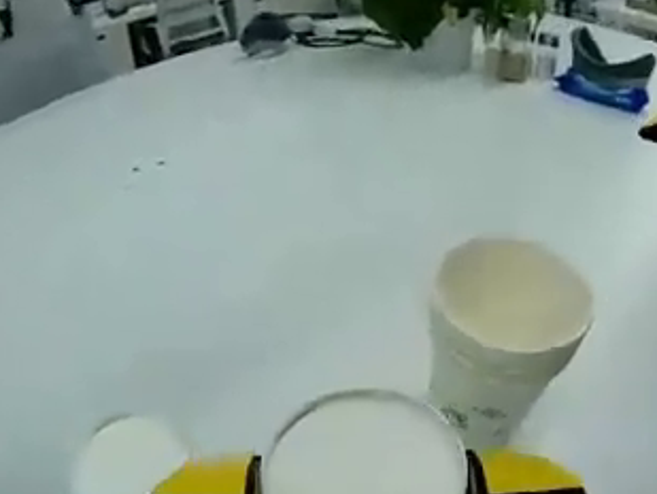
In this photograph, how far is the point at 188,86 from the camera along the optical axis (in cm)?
82.8

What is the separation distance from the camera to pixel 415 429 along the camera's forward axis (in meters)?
0.107

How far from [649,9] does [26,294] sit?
4454 mm

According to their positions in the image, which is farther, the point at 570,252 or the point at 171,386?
the point at 570,252

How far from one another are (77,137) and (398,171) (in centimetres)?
55.4

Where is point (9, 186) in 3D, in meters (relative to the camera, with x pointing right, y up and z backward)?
(-0.486, 0.090, -0.552)

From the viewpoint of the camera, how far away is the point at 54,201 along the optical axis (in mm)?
496

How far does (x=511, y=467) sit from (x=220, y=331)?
255 millimetres

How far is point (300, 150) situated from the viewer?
0.544 meters

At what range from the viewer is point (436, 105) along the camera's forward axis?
0.650 metres

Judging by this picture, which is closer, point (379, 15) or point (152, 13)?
point (379, 15)

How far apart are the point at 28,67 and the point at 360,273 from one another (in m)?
1.005

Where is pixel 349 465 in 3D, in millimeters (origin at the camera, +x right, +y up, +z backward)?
(5, -53, -101)

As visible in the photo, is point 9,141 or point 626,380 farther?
point 9,141

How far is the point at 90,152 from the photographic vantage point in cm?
60.6

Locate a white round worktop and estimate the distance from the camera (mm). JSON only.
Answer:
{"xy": [198, 245], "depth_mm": 399}

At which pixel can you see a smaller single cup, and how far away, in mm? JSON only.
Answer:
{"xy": [128, 471], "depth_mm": 145}

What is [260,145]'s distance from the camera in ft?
1.850

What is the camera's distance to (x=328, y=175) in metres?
0.487
